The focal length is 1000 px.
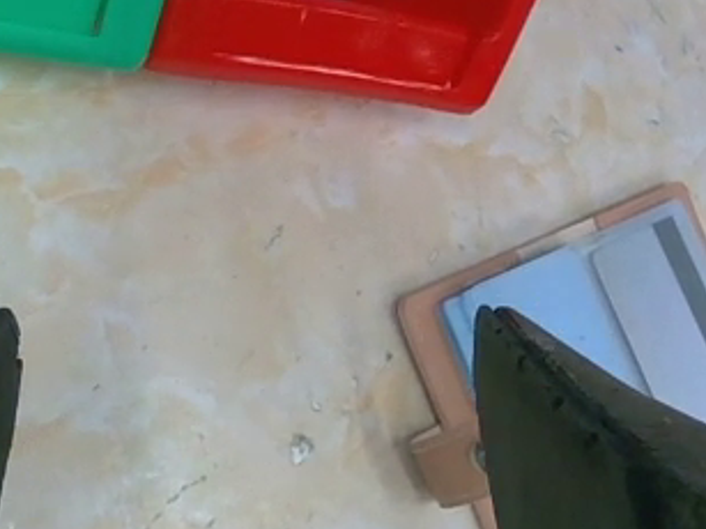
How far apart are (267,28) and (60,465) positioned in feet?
0.43

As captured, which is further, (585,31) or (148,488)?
(585,31)

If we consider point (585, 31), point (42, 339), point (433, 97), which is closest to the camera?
point (42, 339)

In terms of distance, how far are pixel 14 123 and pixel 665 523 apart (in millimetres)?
228

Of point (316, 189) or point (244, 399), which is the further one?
point (316, 189)

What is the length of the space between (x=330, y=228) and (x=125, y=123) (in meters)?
0.07

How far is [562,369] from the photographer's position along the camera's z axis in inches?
4.65

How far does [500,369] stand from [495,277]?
0.675 ft

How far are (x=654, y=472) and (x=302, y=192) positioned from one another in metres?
0.24

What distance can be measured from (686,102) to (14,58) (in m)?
0.29

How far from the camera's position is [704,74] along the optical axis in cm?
45.7

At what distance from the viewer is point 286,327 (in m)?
0.30

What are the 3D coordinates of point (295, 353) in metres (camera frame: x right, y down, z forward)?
(-0.018, 0.026, 0.303)

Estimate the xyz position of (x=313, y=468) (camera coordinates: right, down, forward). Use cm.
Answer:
(-1.3, 5.9, 29.6)

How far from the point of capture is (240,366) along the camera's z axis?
29.1 centimetres

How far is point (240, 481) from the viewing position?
0.28 meters

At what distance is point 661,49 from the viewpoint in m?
0.45

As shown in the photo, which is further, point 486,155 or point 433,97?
point 486,155

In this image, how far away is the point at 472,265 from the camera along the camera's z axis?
0.35m

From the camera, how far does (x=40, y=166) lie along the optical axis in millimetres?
271

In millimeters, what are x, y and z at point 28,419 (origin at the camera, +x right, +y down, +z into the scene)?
(-84, 40, 252)

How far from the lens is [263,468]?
0.943ft

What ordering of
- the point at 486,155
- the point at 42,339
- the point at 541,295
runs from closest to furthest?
1. the point at 42,339
2. the point at 541,295
3. the point at 486,155
